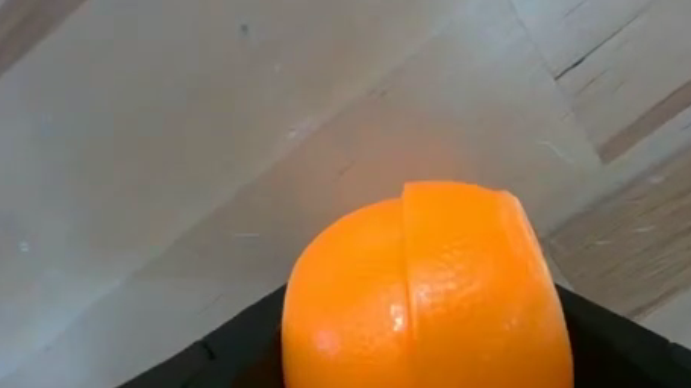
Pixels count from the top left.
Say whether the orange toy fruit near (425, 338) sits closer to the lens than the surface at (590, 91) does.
yes

